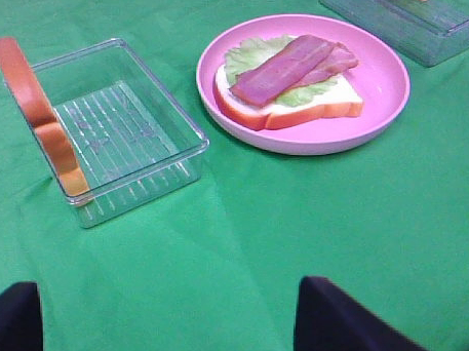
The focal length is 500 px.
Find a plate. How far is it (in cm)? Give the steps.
Pixel: (381, 80)
Opposite edges: (197, 84), (408, 84)
Size in the image = 408 − 197 = 211 px
Physical size ≈ 20.7 cm
Distance = focal length × physical size ÷ size in the image = 500 × 20.7 ÷ 211 = 49.1 cm
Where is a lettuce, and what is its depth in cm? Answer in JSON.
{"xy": [253, 50], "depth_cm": 55.4}
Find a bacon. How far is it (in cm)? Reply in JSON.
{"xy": [258, 85], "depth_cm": 50.1}
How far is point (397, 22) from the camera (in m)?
0.576
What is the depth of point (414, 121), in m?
0.508
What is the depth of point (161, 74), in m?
0.582
